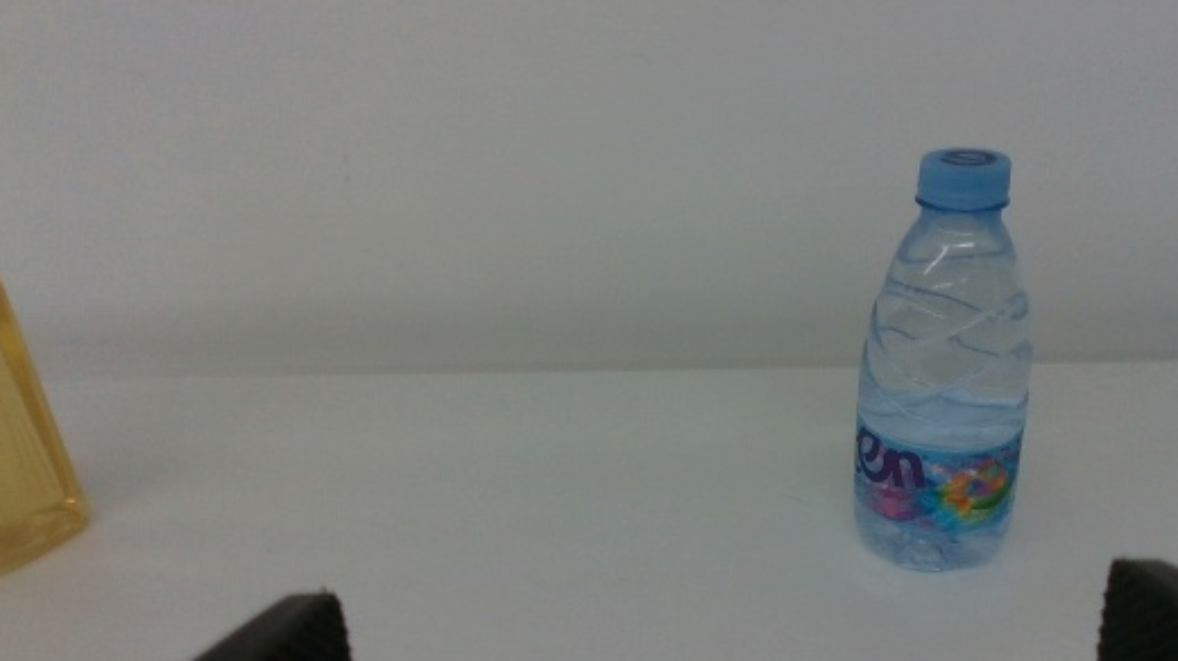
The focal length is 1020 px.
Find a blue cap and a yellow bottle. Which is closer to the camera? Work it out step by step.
Blue cap: at (966, 175), depth ~ 35.4 cm
Yellow bottle: at (23, 492), depth ~ 45.2 cm
Compare the depths: 35.4 < 45.2
Answer: blue cap
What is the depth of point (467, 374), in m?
0.610
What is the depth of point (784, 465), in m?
0.509
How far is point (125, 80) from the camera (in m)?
0.575
